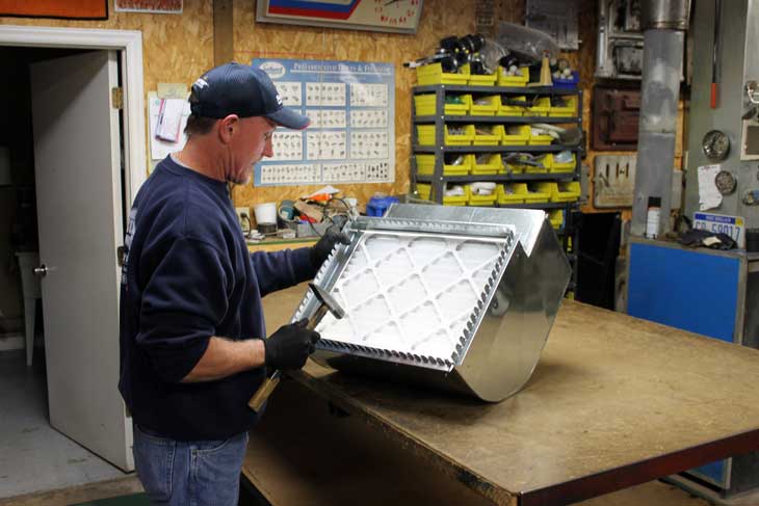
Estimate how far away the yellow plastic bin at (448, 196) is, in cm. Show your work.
Opposite edges: (415, 192), (469, 195)
Real size ≈ 28.0 cm
Size in pixels = √((469 − 415)² + (195 − 192)²) = 54 px
Focal length ≈ 790 px
Distance from the camera = focal length × real size ÷ size in pixels = 790 × 28.0 ÷ 54 = 409.6 cm
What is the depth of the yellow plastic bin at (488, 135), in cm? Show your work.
Opposite edges: (473, 135), (502, 135)
Real size ≈ 14.9 cm
Size in pixels = 502 − 473 = 29 px
Distance from the camera = focal length × real size ÷ size in pixels = 790 × 14.9 ÷ 29 = 405.9 cm
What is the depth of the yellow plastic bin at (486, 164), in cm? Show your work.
Opposite edges: (472, 166), (504, 165)
Real size ≈ 17.0 cm
Size in pixels = √((504 − 472)² + (166 − 165)²) = 32 px
Distance from the camera = focal length × real size ÷ size in pixels = 790 × 17.0 ÷ 32 = 419.7 cm
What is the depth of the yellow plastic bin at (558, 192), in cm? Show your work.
Opposite edges: (537, 189), (580, 188)
Real size ≈ 24.4 cm
Size in pixels = √((580 − 537)² + (189 − 188)²) = 43 px
Distance from the camera = focal length × real size ÷ size in pixels = 790 × 24.4 ÷ 43 = 448.3 cm
